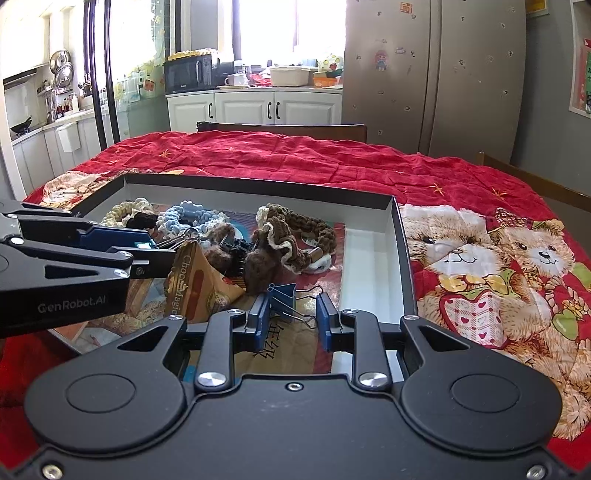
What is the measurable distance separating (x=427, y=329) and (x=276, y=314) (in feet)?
0.347

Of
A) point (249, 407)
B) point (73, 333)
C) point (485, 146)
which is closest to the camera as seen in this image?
point (249, 407)

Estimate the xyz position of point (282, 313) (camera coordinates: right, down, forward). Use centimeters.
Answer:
(-0.7, 4.9, 16.3)

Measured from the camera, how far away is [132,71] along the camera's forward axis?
5.066ft

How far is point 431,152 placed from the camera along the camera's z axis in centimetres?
116.2

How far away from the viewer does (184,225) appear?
0.204 m

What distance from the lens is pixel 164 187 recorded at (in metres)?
0.287

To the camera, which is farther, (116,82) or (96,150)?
(96,150)

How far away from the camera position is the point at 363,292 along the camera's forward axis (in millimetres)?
187

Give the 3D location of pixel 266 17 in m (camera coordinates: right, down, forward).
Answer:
(-0.217, -1.705, 1.686)

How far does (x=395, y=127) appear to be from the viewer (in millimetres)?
1165

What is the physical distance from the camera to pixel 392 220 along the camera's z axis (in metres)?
0.226

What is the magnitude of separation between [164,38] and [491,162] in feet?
7.869

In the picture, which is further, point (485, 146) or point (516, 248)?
point (485, 146)

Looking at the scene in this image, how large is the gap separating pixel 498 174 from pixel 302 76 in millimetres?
1553

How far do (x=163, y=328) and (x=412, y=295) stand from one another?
12.5cm

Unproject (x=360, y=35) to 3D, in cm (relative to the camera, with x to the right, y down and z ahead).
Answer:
(30.0, -88.6, 97.9)

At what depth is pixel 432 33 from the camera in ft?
2.843

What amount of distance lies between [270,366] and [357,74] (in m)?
1.275

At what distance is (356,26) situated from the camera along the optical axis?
0.957m

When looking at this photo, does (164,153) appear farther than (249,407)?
Yes

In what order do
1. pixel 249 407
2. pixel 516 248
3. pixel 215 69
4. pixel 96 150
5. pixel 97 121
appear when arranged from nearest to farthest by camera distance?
1. pixel 249 407
2. pixel 516 248
3. pixel 97 121
4. pixel 215 69
5. pixel 96 150

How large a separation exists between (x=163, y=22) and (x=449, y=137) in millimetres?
2270
